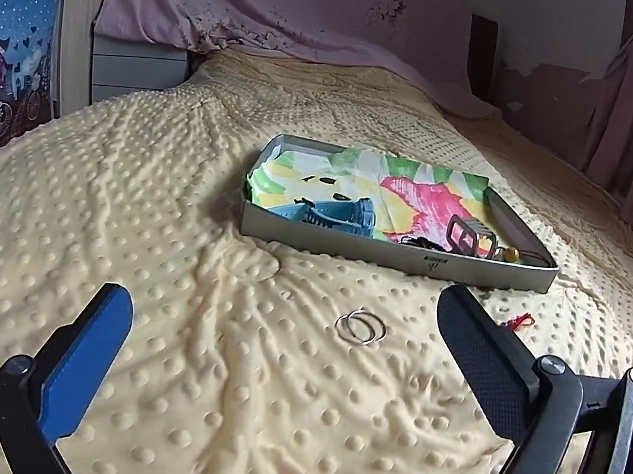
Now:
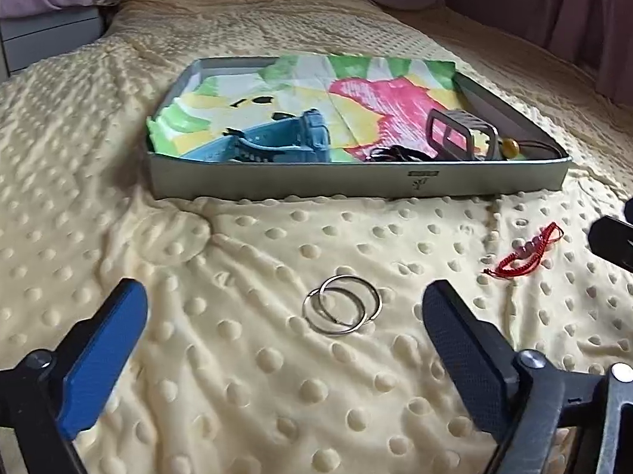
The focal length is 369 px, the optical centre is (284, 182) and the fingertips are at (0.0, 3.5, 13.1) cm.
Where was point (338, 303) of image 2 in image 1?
[358, 327]
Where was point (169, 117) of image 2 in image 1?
[257, 177]
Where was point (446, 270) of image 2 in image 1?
[435, 326]
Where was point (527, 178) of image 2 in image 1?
[517, 278]
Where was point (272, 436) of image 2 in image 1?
[301, 393]
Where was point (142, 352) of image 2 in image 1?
[223, 326]
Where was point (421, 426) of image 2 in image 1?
[395, 414]
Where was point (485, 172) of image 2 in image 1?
[483, 267]
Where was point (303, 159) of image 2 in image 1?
[352, 232]
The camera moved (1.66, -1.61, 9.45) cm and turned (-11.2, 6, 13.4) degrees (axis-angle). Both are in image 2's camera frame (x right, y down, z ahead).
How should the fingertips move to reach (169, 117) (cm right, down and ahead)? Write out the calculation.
Match in image 1: (257, 177)
Lens distortion: too large to triangulate
Depth ≈ 30.5 cm
Right of the camera ≈ -10.0 cm
Down from the camera ≈ -5.7 cm
Offset = (right, down, depth) - fingertips = (-10.0, -5.7, 30.5) - (0.0, 3.5, 13.1) = (-10.0, -9.2, 17.4) cm
If I closed now, would that point be between the fingertips? no
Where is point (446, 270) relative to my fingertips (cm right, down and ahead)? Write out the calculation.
Match in image 1: (435, 326)
Lens distortion: too large to triangulate
Depth ≈ 19.3 cm
Right of the camera ≈ 9.3 cm
Down from the camera ≈ 5.0 cm
Offset = (right, down, depth) - fingertips = (9.3, 5.0, 19.3) - (0.0, 3.5, 13.1) = (9.3, 1.5, 6.2) cm
If I closed now, would that point be between the fingertips? no
